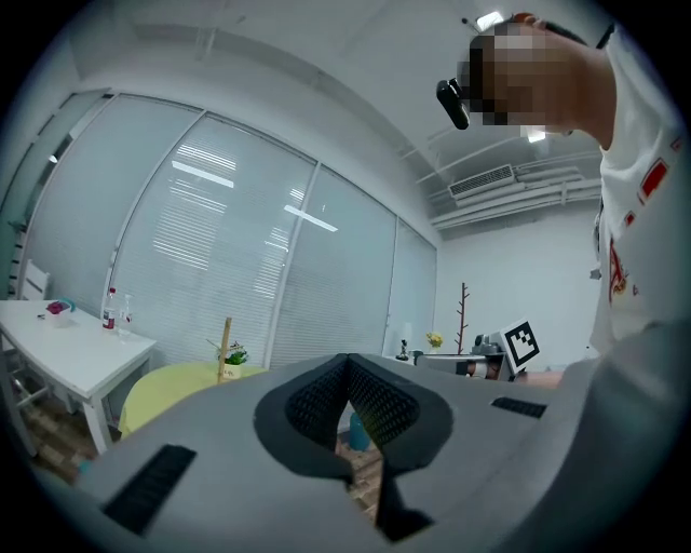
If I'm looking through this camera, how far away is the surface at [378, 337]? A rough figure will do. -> 5 ft.
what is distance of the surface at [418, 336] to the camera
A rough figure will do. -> 6 ft.
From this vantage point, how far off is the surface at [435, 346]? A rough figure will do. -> 4 ft.
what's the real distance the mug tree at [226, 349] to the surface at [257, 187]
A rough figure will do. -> 3 ft.
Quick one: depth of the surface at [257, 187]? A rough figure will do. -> 3 ft.
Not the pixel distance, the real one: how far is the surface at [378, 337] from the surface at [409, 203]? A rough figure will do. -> 6 ft.
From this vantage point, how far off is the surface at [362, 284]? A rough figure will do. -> 5 ft.
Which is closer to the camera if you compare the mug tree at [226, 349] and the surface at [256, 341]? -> The mug tree at [226, 349].
